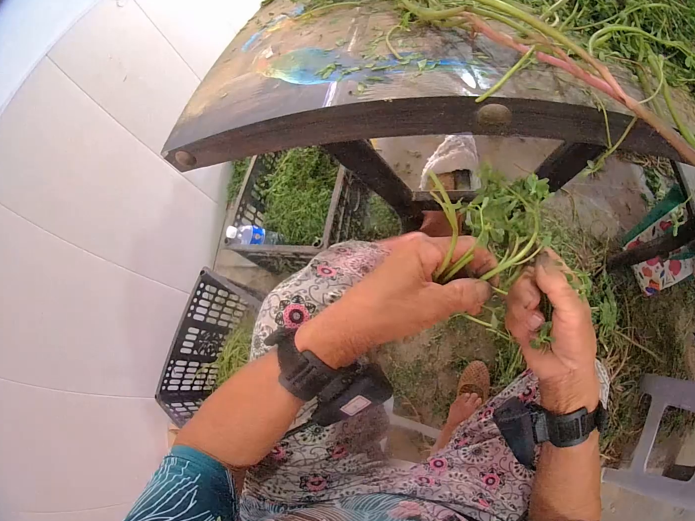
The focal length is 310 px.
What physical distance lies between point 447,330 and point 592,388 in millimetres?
686

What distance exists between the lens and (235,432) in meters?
0.208

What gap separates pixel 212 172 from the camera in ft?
3.893

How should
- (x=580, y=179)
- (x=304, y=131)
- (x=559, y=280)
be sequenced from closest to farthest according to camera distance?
(x=559, y=280), (x=304, y=131), (x=580, y=179)

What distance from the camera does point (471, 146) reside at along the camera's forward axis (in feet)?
1.733

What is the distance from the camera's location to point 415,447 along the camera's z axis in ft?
2.503

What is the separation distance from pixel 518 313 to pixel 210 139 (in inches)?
13.33

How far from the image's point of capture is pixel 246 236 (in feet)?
2.924

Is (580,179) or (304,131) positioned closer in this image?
(304,131)

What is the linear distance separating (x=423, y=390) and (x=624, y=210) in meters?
0.984

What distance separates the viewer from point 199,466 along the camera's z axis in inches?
7.47

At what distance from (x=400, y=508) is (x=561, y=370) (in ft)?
0.691

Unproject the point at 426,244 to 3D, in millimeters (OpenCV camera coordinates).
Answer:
(54, -11, 205)

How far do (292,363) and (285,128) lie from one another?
0.207 m

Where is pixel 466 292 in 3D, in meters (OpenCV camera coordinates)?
(0.082, 0.022, 0.199)

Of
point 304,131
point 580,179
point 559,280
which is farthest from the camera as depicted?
point 580,179

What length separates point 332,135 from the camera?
0.272 metres

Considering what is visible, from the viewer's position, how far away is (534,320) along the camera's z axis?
200mm

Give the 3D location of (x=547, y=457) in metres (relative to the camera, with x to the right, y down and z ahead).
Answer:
(0.183, 0.186, 0.196)

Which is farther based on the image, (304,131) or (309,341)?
(304,131)

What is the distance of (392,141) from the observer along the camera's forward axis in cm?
110.5

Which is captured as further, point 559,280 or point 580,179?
point 580,179

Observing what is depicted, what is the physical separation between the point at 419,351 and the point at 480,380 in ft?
0.661
